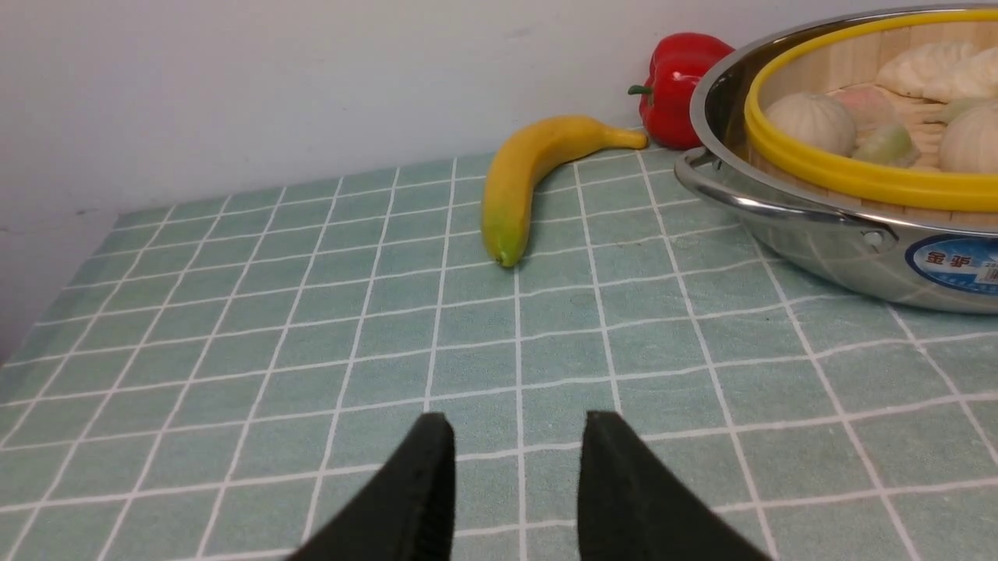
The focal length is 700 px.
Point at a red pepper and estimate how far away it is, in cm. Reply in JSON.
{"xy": [688, 53], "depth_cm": 48.1}
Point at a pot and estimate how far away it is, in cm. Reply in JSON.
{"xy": [906, 259], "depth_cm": 31.0}
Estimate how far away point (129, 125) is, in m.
0.524
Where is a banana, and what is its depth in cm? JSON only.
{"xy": [556, 141], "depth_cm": 49.9}
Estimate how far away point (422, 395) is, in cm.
35.1
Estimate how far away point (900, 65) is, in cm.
44.5
